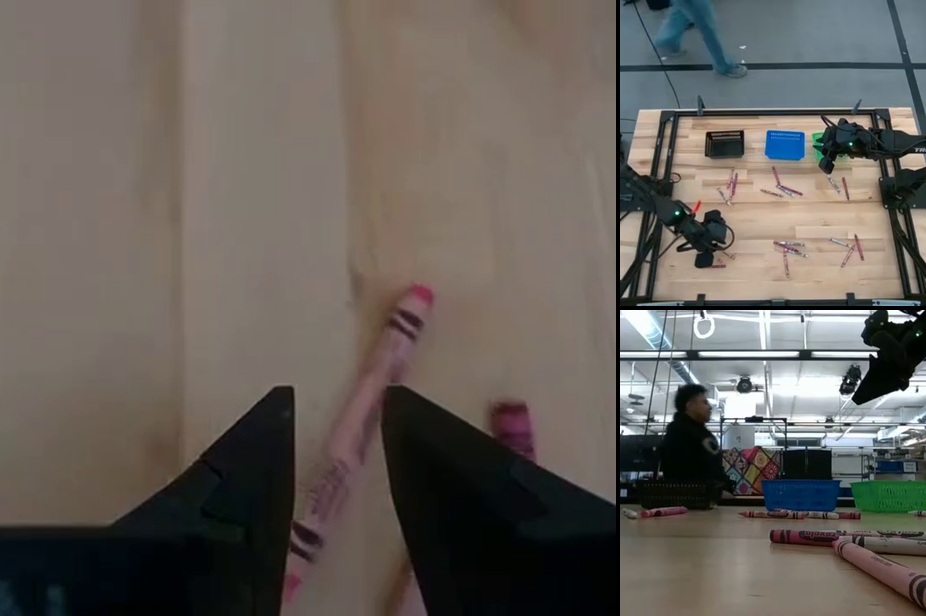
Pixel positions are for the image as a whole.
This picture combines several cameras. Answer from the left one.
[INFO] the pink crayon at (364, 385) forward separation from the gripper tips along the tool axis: 1.5 in.
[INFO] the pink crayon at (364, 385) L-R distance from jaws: 0.3 in to the right.
